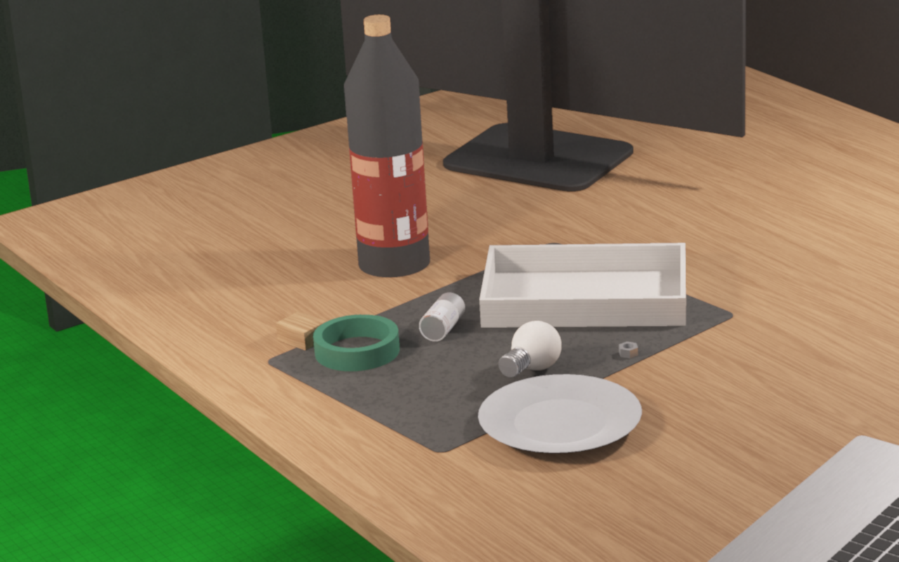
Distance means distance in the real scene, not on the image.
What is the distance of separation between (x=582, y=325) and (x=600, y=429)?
0.251m

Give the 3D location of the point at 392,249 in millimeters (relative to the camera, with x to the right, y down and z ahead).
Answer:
(-68, -38, 2684)

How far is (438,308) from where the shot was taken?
253.7 centimetres

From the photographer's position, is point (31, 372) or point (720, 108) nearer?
point (720, 108)

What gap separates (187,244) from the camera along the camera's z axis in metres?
2.826

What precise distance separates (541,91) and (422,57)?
0.201m

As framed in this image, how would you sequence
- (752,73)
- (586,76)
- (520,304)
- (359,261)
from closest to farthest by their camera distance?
(520,304), (359,261), (586,76), (752,73)

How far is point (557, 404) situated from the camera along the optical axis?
237.3 centimetres

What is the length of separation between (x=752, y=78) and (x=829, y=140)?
266mm

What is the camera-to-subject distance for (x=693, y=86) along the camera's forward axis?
2.843m

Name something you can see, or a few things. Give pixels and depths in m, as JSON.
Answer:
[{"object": "nut", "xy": [628, 350], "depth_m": 2.466}]

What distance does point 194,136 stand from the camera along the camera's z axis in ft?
14.014

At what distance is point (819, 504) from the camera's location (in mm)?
2147

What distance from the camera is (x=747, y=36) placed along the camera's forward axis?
3.283m

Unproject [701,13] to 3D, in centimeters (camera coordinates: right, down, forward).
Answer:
(31.4, -33.3, 279.5)

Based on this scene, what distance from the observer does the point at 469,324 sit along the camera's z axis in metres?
2.570

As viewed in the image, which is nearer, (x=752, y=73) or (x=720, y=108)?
(x=720, y=108)

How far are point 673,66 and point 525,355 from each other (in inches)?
23.26
